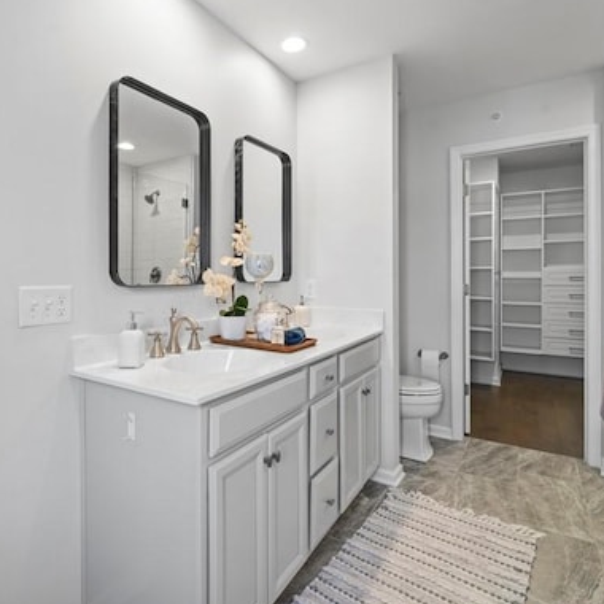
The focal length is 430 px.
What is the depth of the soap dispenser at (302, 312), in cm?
234.8
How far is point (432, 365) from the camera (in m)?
3.068
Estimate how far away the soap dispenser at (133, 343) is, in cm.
149.2
